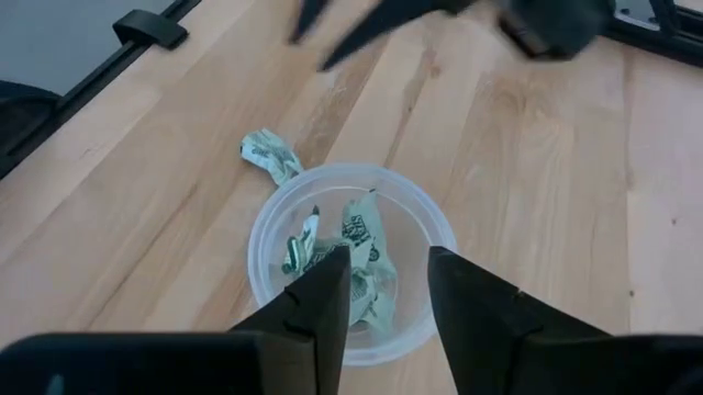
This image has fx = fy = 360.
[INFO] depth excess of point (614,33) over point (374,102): 8 centimeters
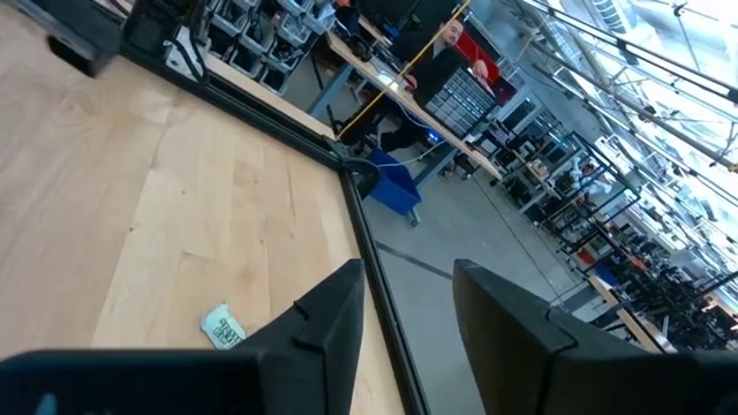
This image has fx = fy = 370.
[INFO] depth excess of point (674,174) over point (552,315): 462 centimeters
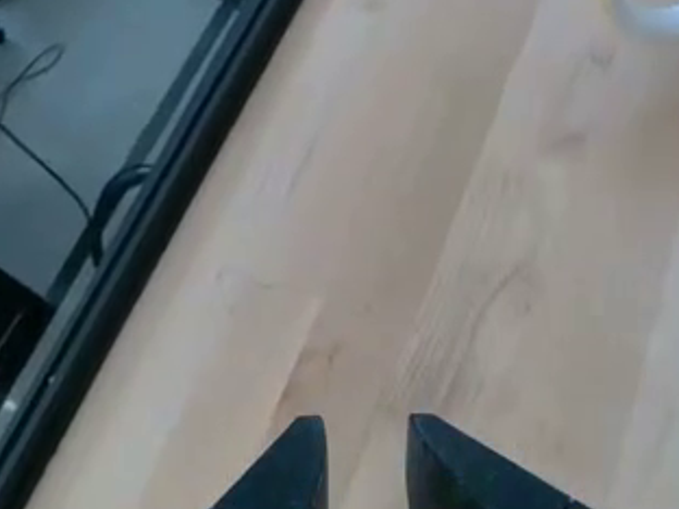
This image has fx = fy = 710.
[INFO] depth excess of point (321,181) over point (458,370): 9 centimeters
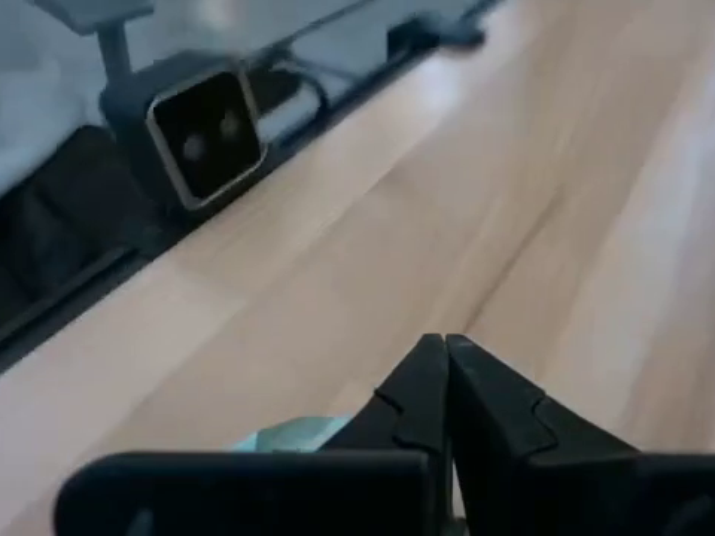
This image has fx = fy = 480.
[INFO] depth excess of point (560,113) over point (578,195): 4 centimeters
